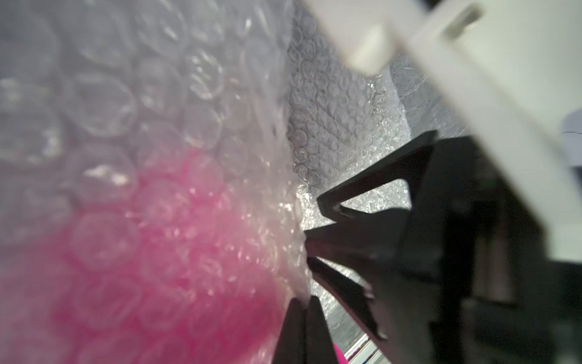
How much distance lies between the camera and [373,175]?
0.119m

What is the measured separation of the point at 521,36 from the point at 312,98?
113 millimetres

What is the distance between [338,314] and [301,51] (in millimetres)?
209

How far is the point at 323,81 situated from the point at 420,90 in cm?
10.5

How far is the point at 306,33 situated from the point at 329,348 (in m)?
0.149

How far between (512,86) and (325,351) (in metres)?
0.076

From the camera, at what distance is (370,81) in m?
0.166

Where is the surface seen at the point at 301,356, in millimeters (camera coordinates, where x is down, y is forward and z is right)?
(49, 65, 3)

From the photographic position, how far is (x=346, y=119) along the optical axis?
0.537 feet

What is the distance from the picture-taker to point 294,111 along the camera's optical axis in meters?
0.143

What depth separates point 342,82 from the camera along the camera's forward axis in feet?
0.507

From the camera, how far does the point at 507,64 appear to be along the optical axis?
43mm

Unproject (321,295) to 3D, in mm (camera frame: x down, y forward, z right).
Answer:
(93, 191, 27)

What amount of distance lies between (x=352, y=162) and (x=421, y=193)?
108 millimetres

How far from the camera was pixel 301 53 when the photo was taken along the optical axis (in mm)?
137

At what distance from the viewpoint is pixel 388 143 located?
189 millimetres

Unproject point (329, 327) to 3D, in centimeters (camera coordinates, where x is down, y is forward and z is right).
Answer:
(12.8, 20.5, 3.7)

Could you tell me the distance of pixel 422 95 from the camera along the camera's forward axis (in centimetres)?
19.7
